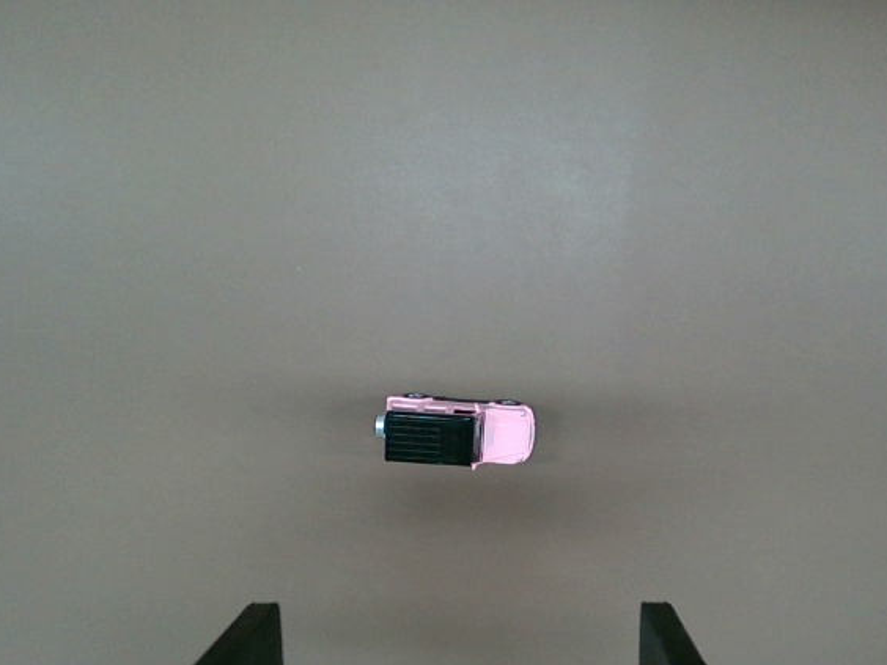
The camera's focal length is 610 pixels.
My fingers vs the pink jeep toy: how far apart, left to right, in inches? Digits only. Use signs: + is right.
-2.0
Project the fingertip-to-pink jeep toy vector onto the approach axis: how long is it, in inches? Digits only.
12.6
